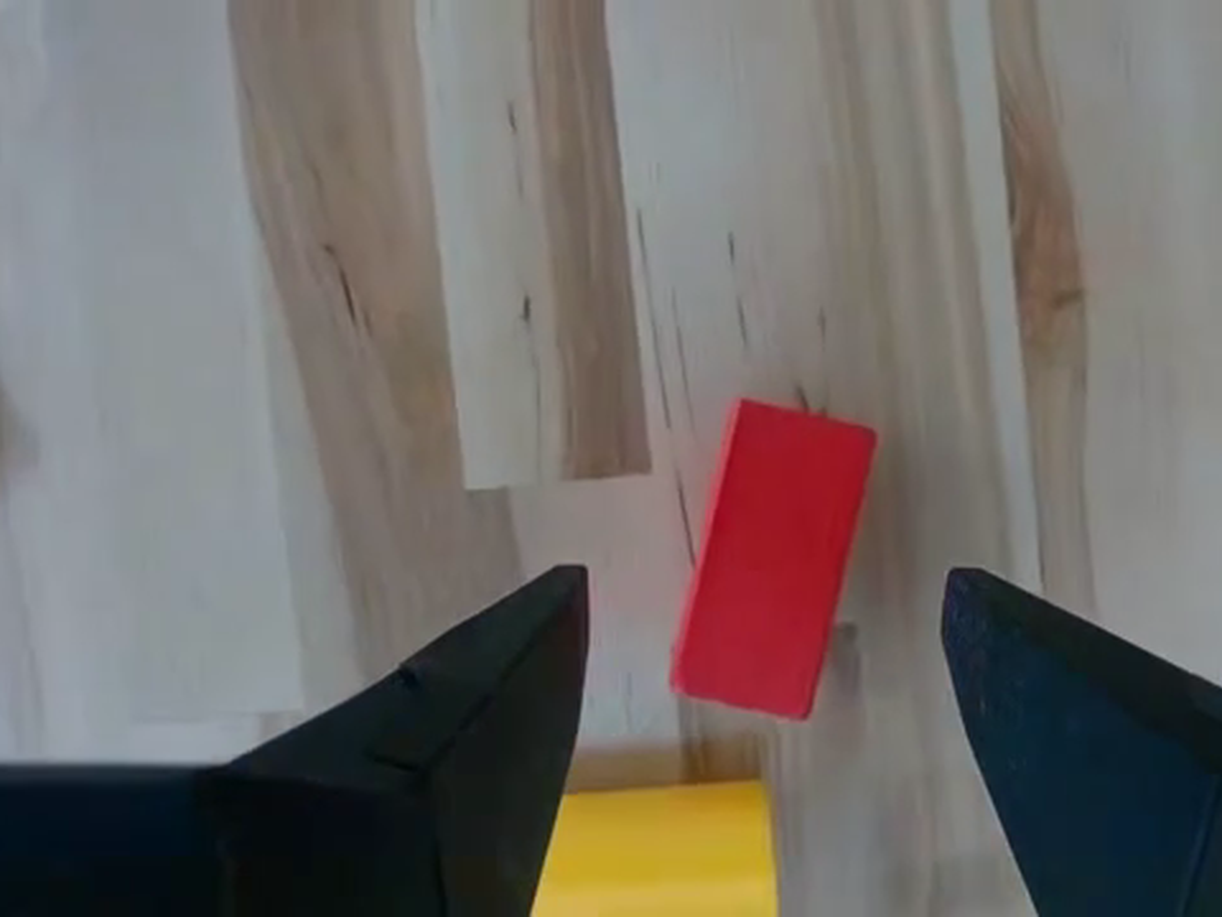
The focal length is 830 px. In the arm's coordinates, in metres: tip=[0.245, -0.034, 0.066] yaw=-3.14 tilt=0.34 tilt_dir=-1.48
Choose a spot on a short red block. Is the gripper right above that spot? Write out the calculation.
Short red block: at (775, 554)
Going straight down, the gripper lands at: (766, 560)
Error right in the image ≈ 0.001 m
Error up in the image ≈ 0.001 m
Image right, in the arm's axes = (cos(yaw), sin(yaw)) = (cos(-3.14), sin(-3.14)) = (-1.000, -0.002)
Image up, in the arm's axes = (-sin(yaw), cos(yaw)) = (0.002, -1.000)
Move = error right × image right + error up × image up = 0.001 × (-1.000, -0.002) + 0.001 × (0.002, -1.000) = (-0.001, -0.001) m
New position = tip + move = (0.245, -0.034) + (-0.001, -0.001) = (0.244, -0.035) m
Distance to move = √((-0.001)² + (-0.001)²) = 0.001 m
Lined up (within 0.02 m)? 0.001 < 0.02, so yes
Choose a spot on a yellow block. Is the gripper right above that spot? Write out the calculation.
Yellow block: at (655, 854)
Going straight down, the gripper lands at: (766, 560)
Error right in the image ≈ -0.023 m
Error up in the image ≈ -0.064 m
Image right, in the arm's axes = (cos(yaw), sin(yaw)) = (cos(-3.14), sin(-3.14)) = (-1.000, -0.002)
Image up, in the arm's axes = (-sin(yaw), cos(yaw)) = (0.002, -1.000)
Move = error right × image right + error up × image up = -0.023 × (-1.000, -0.002) + (-0.064) × (0.002, -1.000) = (0.023, 0.064) m
New position = tip + move = (0.245, -0.034) + (0.023, 0.064) = (0.268, 0.030) m
Distance to move = √(0.023² + 0.064²) = 0.068 m
Lined up (within 0.02 m)? 0.068 ≥ 0.02, so no
